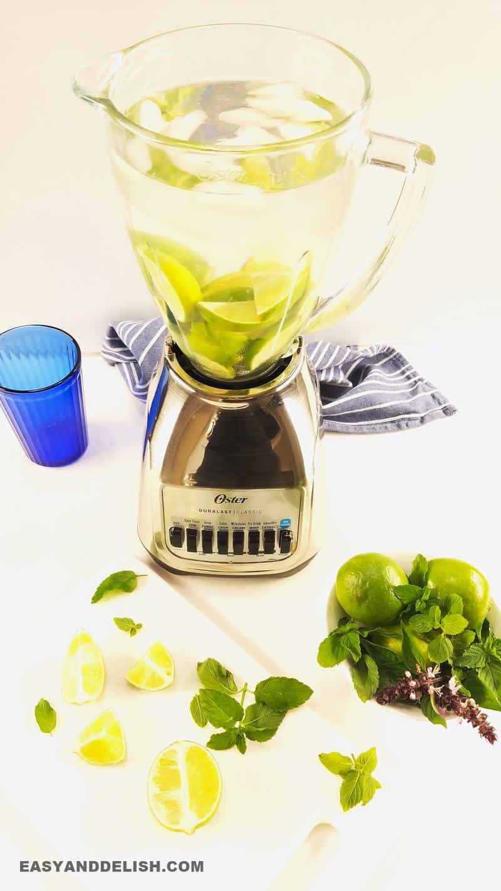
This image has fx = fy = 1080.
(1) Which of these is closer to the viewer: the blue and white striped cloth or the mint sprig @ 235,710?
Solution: mint sprig
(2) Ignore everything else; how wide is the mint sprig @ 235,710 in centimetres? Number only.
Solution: 5.3
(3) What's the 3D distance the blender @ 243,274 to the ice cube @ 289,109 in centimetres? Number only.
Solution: 10.1
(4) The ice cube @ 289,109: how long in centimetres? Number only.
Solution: 4.9
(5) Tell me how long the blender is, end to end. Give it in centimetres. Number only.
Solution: 31.5
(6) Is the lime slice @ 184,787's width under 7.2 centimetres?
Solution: Yep.
